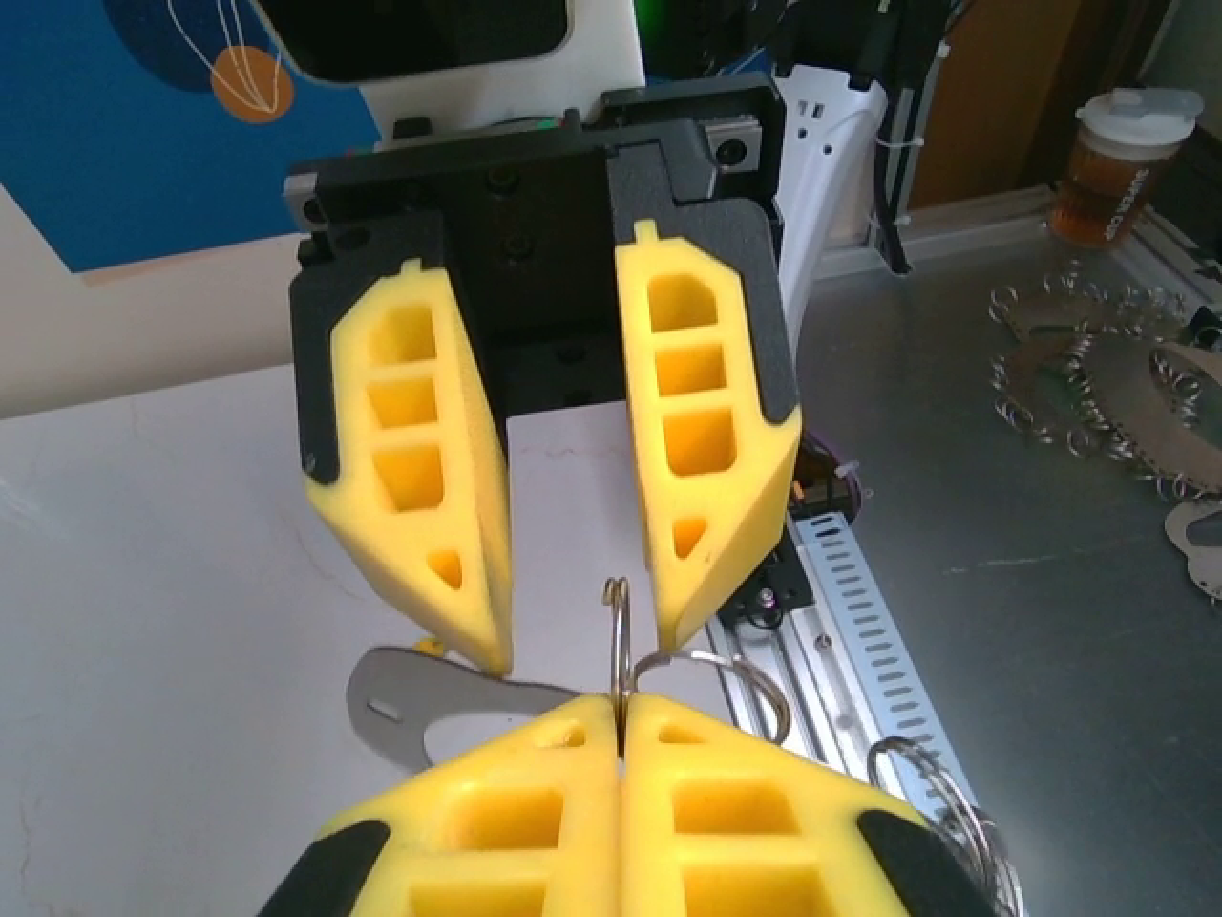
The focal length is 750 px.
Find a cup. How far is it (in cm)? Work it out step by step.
Location: (1127, 161)
Endpoints: (1077, 134), (1154, 182)
Size in the image = √((1154 − 1077)² + (182 − 134)²) = 91 px
True size ≈ 8.7 cm
Distance from the camera = focal length × true size ÷ size in the image = 750 × 8.7 ÷ 91 = 71.7 cm
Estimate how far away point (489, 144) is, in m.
0.134
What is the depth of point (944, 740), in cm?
48.1
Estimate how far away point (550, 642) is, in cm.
55.1
